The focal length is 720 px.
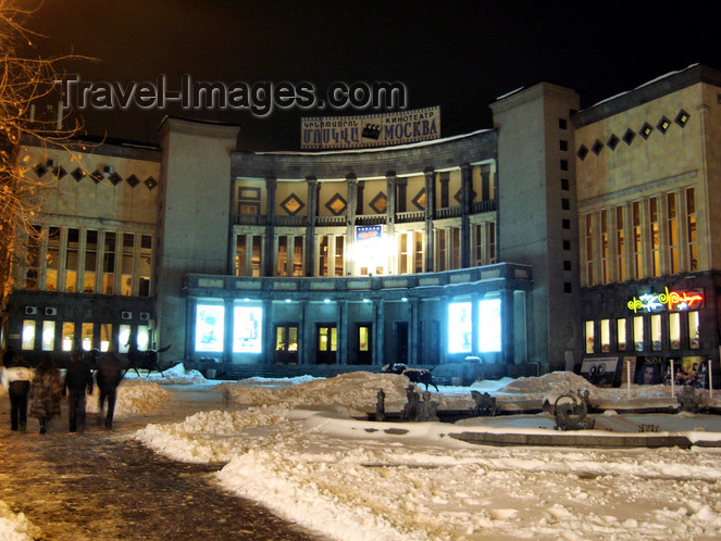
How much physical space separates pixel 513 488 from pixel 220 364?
144ft

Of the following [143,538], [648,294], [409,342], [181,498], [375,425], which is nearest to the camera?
[143,538]

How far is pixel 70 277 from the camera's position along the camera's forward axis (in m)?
57.1

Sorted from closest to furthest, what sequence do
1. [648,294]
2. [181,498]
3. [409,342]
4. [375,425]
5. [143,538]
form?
[143,538] → [181,498] → [375,425] → [648,294] → [409,342]

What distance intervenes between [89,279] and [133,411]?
37.4 m

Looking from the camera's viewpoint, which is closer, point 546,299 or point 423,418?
point 423,418

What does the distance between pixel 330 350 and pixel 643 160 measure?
2695 centimetres

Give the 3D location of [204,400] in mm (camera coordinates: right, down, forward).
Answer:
(-6220, 5198, 29077)

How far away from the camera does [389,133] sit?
57249 mm

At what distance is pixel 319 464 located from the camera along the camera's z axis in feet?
38.5

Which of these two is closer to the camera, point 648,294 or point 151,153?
point 648,294

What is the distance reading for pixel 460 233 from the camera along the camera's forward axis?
53.7 meters

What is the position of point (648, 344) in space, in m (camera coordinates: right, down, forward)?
(17.08, 4.41, 42.75)

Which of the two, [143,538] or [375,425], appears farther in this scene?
[375,425]

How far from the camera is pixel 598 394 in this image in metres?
31.1

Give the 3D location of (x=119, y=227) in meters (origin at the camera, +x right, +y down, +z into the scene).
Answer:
(-19.18, -3.42, 57.73)

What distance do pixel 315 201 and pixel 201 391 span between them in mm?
26289

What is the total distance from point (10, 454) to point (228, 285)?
4059cm

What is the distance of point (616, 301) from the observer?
45.1 metres

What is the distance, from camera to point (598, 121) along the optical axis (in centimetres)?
4754

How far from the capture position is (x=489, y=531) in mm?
7785

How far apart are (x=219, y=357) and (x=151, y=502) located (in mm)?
44324

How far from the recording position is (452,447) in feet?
47.3
